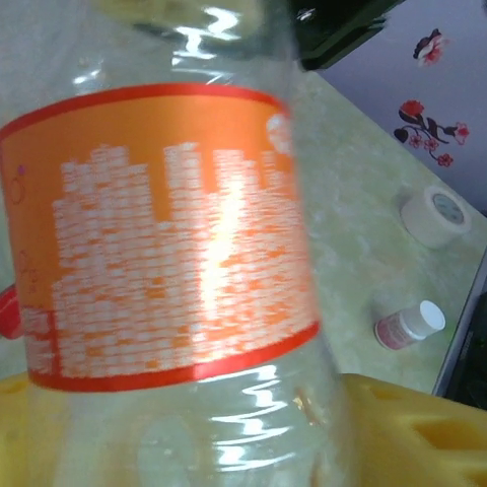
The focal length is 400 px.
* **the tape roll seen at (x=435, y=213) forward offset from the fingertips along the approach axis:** 33 cm
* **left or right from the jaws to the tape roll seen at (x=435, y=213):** right
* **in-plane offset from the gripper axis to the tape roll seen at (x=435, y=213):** 26 cm right / 11 cm down
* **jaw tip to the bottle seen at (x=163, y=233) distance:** 5 cm
